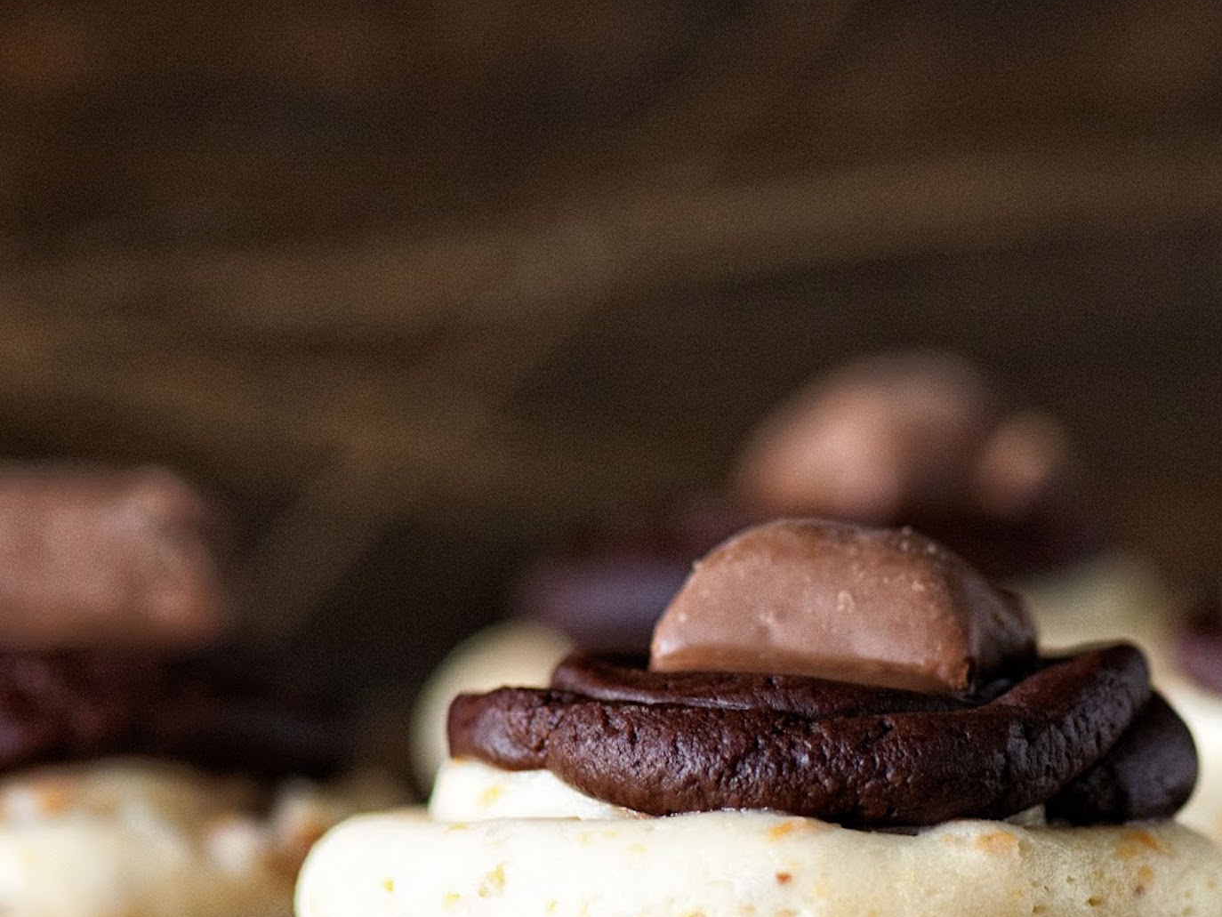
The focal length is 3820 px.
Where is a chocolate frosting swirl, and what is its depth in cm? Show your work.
Pixel: (845, 745)
Endpoints: (450, 733), (1189, 752)
Apparent size = √((1189 - 450)² + (752 - 733)²) = 739 px
Actual size ≈ 5.4 cm
Depth = focal length × actual size / apparent size = 3820 × 5.4 / 739 = 27.9 cm
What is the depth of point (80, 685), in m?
0.349
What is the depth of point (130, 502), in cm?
37.9
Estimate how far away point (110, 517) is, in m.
0.377
